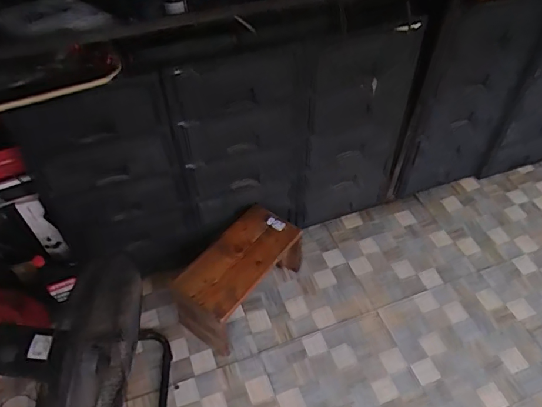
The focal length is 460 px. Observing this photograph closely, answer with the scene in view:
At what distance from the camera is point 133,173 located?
4.059 feet

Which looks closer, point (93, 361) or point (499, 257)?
point (93, 361)

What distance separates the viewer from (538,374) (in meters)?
1.317

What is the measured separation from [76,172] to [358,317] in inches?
36.05

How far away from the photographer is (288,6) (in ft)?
3.369

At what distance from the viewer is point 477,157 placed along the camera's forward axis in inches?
67.61

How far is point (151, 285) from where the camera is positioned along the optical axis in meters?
1.580

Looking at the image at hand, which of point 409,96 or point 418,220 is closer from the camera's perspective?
point 409,96

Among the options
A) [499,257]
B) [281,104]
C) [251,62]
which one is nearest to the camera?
[251,62]

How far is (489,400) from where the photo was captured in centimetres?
127.0

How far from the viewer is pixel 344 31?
111.0 cm

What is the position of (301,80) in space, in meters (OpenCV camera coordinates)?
(0.078, -0.315, 1.192)

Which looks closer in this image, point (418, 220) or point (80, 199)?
point (80, 199)

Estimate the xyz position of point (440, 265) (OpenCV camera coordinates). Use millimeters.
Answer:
(566, 208, 1553)

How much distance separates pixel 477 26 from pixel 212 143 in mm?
789

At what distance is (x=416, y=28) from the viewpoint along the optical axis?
3.887 ft

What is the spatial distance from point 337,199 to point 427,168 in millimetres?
343

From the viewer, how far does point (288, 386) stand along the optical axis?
1313mm

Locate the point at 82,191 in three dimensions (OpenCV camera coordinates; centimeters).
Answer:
(-50.8, -3.2, 124.6)

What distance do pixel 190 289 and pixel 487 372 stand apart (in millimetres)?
873

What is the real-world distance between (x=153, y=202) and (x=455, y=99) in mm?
975

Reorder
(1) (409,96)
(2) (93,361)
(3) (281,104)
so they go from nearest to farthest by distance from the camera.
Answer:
(2) (93,361), (3) (281,104), (1) (409,96)

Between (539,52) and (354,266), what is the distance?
0.889m
